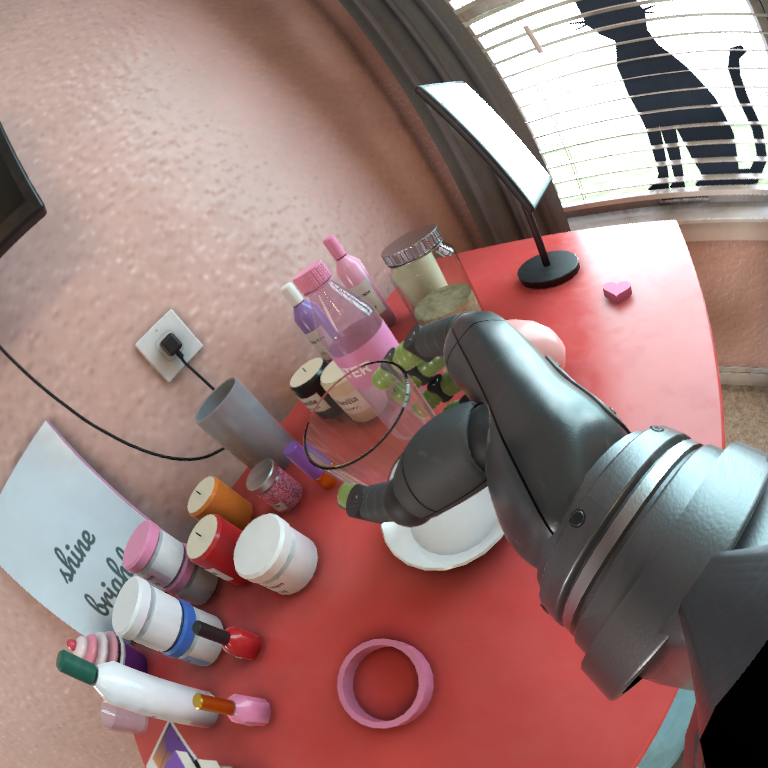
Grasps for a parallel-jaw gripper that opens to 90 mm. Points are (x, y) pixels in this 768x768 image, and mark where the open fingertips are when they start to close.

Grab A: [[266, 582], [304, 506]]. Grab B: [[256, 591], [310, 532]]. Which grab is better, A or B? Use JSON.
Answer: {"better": "B", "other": "finger_hits_object"}

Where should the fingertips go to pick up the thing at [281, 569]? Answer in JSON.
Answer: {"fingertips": [[258, 595], [299, 520]]}

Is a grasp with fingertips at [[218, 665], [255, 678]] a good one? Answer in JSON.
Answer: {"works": false, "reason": "misses"}

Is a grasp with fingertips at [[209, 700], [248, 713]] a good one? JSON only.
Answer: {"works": true}

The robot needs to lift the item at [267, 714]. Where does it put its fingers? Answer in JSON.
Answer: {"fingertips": [[212, 723], [246, 692]]}

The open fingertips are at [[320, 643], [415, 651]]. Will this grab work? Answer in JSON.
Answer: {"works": false, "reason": "finger_hits_object"}

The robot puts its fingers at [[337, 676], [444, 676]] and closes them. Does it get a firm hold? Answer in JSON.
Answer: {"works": true}

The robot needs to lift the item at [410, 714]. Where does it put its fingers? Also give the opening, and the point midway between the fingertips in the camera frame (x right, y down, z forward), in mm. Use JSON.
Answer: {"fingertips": [[382, 737], [389, 628]], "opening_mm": 90, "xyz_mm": [2, 214, 171]}

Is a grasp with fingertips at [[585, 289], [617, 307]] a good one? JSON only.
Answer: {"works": false, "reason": "slips"}

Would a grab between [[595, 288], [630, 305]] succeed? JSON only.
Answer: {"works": true}

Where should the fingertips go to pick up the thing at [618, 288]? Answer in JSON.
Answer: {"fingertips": [[596, 295], [639, 290]]}

